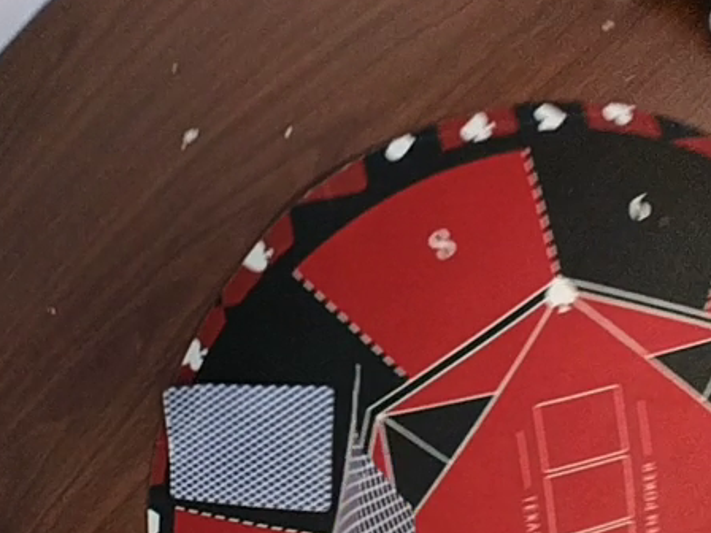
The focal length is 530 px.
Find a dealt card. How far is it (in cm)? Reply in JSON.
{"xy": [248, 446], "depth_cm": 26.1}
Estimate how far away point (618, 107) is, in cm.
24.5
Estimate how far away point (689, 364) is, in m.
0.23
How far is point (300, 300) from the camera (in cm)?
26.2
